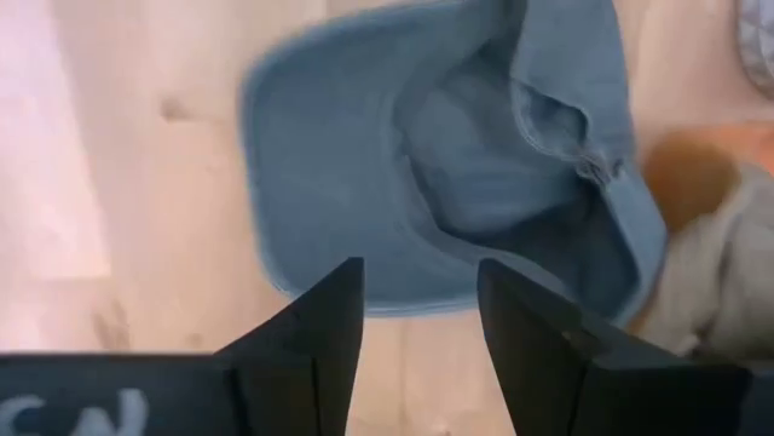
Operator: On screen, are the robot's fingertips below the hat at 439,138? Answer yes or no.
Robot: yes
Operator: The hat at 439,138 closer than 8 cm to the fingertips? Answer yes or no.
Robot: no
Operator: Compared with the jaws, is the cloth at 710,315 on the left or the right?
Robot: right
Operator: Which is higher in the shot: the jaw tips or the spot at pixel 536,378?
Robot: the jaw tips
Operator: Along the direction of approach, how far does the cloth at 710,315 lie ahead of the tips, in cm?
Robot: approx. 7.1 cm
